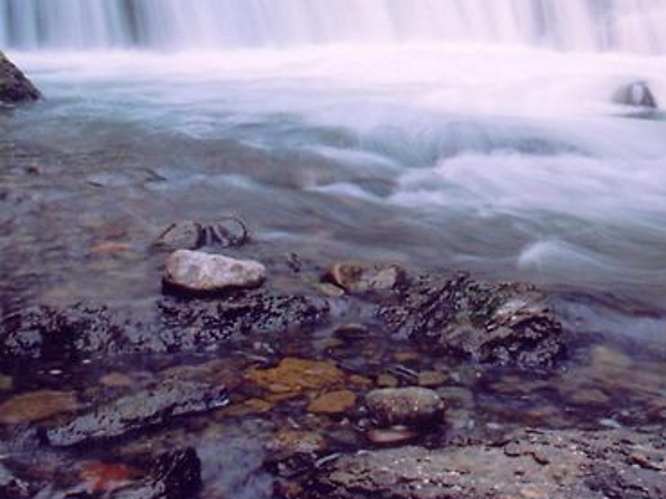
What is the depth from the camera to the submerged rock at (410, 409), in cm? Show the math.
Opposite edges: (365, 406), (445, 406)
Real size across the view ≈ 22.3 cm
Size in the image = 445 − 365 = 80 px
Focal length ≈ 890 px
Depth = focal length × real size / size in the image = 890 × 22.3 / 80 = 248.1 cm
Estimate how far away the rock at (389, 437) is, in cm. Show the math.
Opposite edges: (367, 438), (417, 434)
Real size across the view ≈ 13.6 cm
Size in the image = √((417 − 367)² + (438 − 434)²) = 50 px
Depth = focal length × real size / size in the image = 890 × 13.6 / 50 = 242.1 cm
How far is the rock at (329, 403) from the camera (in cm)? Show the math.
Opposite edges: (308, 406), (356, 399)
Real size across the view ≈ 14.1 cm
Size in the image = √((356 − 308)² + (406 − 399)²) = 49 px
Depth = focal length × real size / size in the image = 890 × 14.1 / 49 = 256.1 cm
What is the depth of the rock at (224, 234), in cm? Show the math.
Opposite edges: (205, 232), (248, 232)
Real size across the view ≈ 19.1 cm
Size in the image = 248 − 205 = 43 px
Depth = focal length × real size / size in the image = 890 × 19.1 / 43 = 395.3 cm
